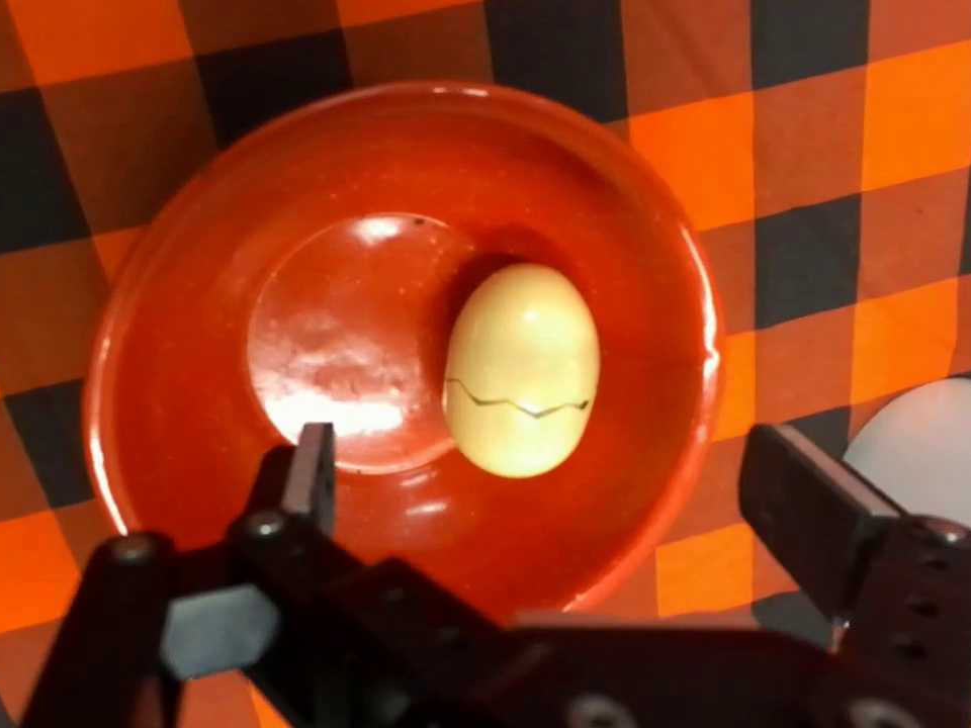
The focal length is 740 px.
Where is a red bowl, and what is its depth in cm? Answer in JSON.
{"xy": [182, 355], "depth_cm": 20.9}
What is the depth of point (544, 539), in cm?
23.4
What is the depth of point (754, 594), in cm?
31.1
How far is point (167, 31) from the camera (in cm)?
19.7
